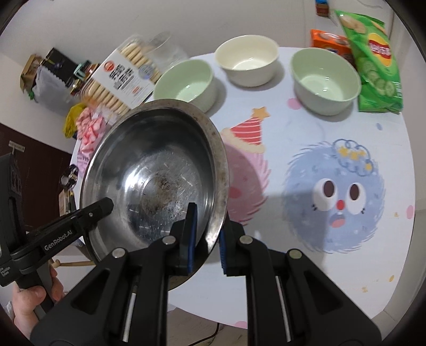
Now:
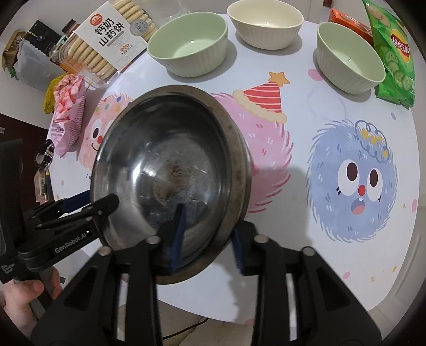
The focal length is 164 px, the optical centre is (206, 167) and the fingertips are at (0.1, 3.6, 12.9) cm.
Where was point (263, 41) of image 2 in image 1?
[247, 80]
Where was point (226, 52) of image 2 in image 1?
[216, 93]
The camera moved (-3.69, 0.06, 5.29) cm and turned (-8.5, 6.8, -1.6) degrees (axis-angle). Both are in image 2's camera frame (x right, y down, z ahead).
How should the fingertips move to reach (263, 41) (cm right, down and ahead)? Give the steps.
Match in image 1: (247, 80)
Lens distortion: too large to triangulate
Estimated depth ~ 16.9 cm
Right of the camera ~ 8.0 cm
Down from the camera ~ -17.6 cm
Offset = (right, down, depth) - fingertips = (8.0, -17.6, 16.9) - (0.1, 3.6, 12.9) = (7.9, -21.2, 4.0) cm
Would closing now pinch that exact spot? no
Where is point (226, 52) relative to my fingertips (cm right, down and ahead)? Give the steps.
Match in image 1: (216, 93)
Lens distortion: too large to triangulate
Estimated depth ~ 20.8 cm
Right of the camera ~ 3.1 cm
Down from the camera ~ -17.9 cm
Offset = (right, down, depth) - fingertips = (3.1, -17.9, 20.8) - (0.1, 3.6, 12.9) = (3.0, -21.5, 7.9) cm
Would closing now pinch that exact spot? no
